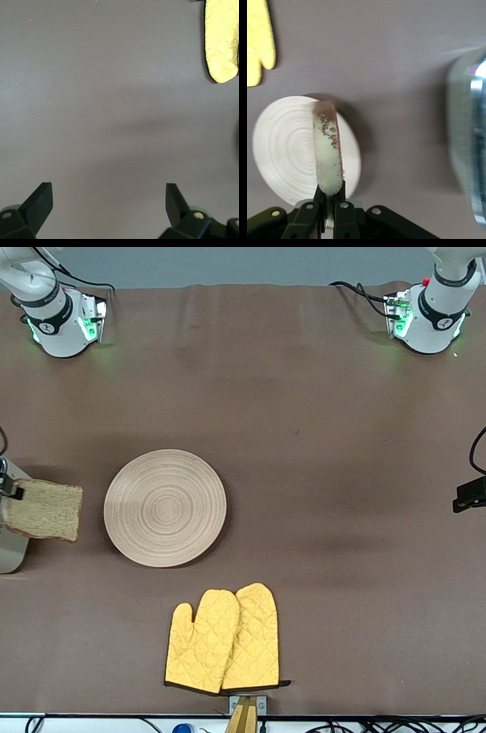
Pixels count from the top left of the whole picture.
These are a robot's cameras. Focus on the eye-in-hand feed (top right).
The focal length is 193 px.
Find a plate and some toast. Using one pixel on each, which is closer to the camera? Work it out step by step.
Plate: pixel (288, 150), depth: about 51.9 cm
Toast: pixel (327, 152), depth: about 13.5 cm
Depths: 13.5 < 51.9
Closer: toast
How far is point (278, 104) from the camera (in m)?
0.474
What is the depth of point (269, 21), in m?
0.461
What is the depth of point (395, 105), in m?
0.418
